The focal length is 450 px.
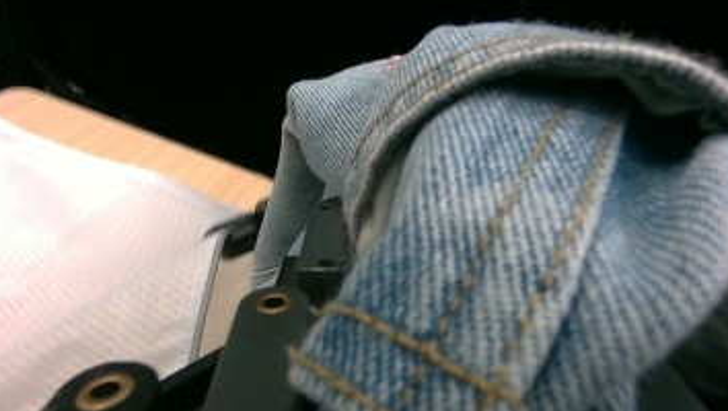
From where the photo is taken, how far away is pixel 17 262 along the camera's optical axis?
0.387 m

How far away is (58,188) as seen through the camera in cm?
45.9

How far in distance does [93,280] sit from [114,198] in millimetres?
108

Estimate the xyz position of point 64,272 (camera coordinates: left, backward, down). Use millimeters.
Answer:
(266, -394, 59)

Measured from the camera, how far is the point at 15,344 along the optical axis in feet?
1.111

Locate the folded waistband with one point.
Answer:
[502, 210]

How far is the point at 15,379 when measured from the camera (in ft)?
1.055

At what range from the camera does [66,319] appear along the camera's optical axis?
0.364 m

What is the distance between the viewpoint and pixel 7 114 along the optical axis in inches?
20.20

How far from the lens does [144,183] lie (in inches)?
19.55

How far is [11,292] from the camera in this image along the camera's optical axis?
1.200 feet

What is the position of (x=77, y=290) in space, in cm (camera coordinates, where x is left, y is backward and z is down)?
(24.9, -38.5, 7.4)

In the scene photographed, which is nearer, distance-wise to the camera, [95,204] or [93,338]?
[93,338]

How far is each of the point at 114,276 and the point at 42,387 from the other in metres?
0.107

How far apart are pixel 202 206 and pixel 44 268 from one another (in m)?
0.159

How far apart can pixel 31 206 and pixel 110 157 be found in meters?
0.104

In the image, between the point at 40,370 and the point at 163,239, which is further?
the point at 163,239
